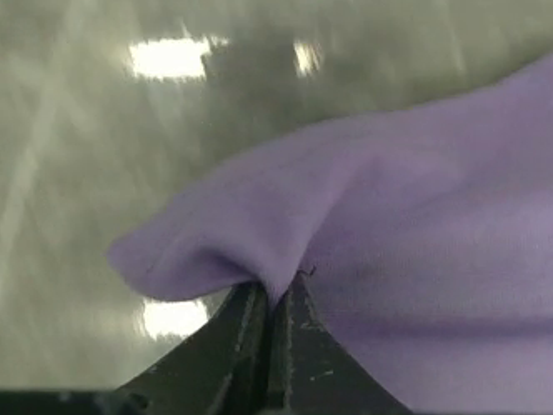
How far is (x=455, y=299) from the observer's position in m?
0.189

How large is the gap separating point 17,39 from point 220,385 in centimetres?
15.6

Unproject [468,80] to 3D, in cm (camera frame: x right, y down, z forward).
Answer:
(6.2, -4.1, 20.7)

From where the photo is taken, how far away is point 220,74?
0.205 meters

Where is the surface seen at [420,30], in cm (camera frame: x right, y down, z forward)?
(4.6, -5.6, 20.4)

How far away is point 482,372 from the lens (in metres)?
0.195

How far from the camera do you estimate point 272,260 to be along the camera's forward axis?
151 millimetres

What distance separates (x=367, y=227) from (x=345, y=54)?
57mm

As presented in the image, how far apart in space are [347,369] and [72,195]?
144mm

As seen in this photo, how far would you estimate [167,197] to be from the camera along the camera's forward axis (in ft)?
0.693

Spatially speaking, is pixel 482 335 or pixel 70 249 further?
pixel 70 249

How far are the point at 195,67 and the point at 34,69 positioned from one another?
49 mm

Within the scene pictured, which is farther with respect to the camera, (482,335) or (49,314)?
(49,314)

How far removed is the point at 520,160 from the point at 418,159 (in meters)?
0.033

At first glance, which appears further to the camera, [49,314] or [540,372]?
[49,314]

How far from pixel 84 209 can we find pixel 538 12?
158 mm

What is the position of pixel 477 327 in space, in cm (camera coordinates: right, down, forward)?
(6.0, 3.6, 19.1)

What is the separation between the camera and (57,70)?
7.96 inches

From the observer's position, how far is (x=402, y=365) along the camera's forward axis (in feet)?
0.633

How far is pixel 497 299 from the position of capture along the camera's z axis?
18.9 centimetres

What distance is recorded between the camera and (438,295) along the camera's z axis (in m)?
0.189
